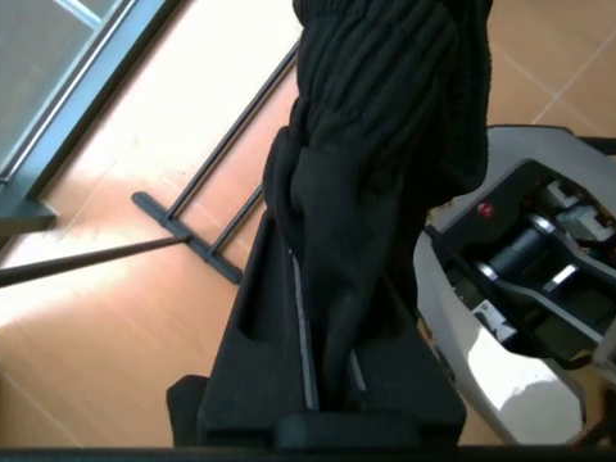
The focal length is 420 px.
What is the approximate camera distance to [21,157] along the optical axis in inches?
46.12

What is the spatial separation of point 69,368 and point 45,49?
94.5 centimetres

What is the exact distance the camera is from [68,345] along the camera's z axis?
1262 millimetres

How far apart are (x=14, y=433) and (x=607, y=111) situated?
1990 mm

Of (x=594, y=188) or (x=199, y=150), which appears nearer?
(x=594, y=188)

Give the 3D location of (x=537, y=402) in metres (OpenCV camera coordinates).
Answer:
(0.456, 0.344, 0.870)

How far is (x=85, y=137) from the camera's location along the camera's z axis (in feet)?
4.09

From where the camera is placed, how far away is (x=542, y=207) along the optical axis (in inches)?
36.92

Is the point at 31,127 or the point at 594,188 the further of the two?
the point at 31,127

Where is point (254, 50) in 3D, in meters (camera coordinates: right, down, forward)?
(-0.158, -0.527, 1.212)

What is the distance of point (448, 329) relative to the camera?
931 mm

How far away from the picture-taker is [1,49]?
2.994 feet

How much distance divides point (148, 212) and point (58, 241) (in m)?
0.33

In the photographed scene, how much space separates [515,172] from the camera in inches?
36.00

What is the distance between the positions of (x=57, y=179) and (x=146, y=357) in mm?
628

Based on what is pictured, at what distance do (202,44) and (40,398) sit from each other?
123.2 cm

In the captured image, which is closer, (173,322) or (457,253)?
(457,253)

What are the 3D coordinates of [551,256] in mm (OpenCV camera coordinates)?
(518, 54, 937)

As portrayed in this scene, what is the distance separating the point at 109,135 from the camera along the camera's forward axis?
4.081ft

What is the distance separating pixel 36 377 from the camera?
50.13 inches

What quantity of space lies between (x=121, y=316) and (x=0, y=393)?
20.24 inches
